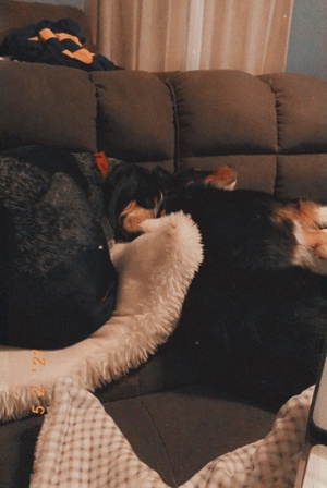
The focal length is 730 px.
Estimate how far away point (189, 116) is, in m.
2.318
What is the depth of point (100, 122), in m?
2.235
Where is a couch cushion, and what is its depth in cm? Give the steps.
Location: (223, 113)
Edge pixels: (174, 99), (276, 130)
Size in the image = sqrt((276 - 174)^2 + (130 - 99)^2) = 107 px
Physical size: about 34.0 cm
Depth = focal length * physical size / size in the image = 730 * 34.0 / 107 = 232.0 cm
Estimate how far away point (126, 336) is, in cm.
177.3
